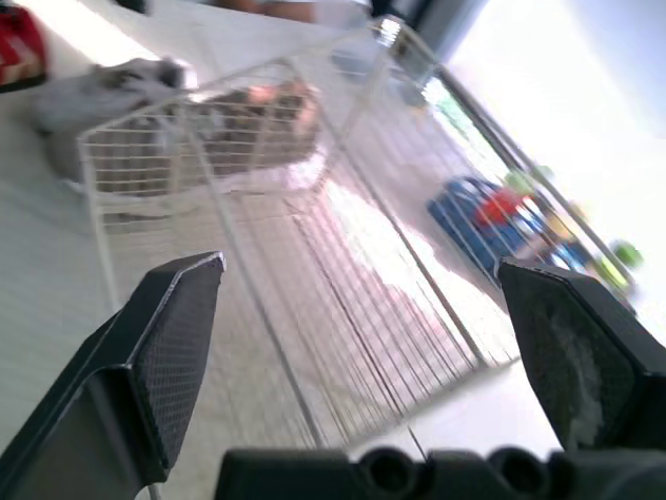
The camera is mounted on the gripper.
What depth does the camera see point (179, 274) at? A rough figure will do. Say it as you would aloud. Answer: Three inches.
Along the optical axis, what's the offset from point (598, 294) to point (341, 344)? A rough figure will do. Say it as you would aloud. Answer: Twelve inches.
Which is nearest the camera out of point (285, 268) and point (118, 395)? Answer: Point (118, 395).
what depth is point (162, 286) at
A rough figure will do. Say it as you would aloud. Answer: Three inches.
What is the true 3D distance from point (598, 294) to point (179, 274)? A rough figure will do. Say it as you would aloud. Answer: Three inches.
